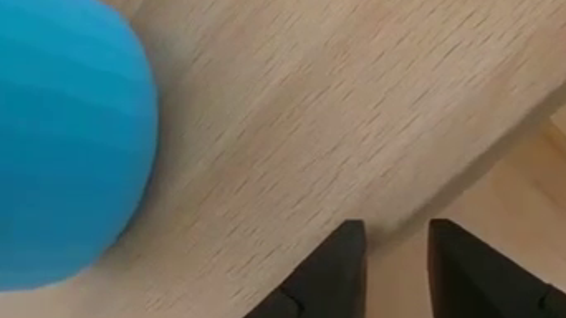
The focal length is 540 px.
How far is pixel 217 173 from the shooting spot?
0.137 meters

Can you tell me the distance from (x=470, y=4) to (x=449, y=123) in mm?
24

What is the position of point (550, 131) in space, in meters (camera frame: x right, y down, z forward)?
(0.117, -0.012, 0.222)

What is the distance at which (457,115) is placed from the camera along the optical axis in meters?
0.102

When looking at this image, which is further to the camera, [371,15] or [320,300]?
[371,15]

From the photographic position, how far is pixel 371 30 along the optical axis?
114mm

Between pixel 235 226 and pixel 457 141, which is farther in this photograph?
pixel 235 226

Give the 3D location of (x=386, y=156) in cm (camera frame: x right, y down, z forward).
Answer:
(2.2, -0.1, 11.1)

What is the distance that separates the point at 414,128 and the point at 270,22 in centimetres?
4.6

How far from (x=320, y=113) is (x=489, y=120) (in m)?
0.038

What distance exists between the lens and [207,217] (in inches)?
5.43

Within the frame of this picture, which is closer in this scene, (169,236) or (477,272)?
(477,272)

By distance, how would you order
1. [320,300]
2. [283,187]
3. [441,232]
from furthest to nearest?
[283,187]
[441,232]
[320,300]

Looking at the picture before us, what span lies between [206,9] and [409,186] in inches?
2.88

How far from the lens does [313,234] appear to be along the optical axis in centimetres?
12.0

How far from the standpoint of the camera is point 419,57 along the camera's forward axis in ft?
0.353

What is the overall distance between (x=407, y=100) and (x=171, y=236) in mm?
72

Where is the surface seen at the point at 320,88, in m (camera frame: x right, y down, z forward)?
(0.009, -0.016, 0.121)

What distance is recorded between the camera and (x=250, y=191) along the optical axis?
0.428 ft

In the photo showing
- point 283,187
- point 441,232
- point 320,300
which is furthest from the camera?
point 283,187

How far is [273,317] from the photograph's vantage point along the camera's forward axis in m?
0.067

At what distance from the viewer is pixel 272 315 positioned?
6.8 cm

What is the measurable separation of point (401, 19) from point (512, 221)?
0.149 meters
